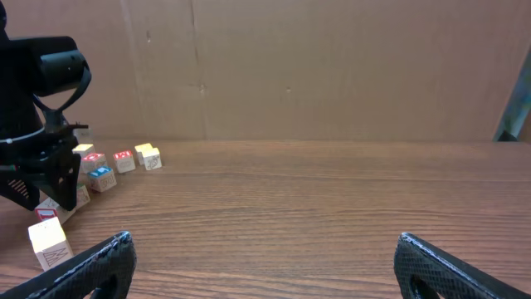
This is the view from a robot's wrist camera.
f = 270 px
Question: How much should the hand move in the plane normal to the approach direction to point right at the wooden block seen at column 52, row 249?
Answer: left 241 mm, then down 160 mm

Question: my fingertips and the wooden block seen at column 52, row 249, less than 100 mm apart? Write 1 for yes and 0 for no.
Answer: 0

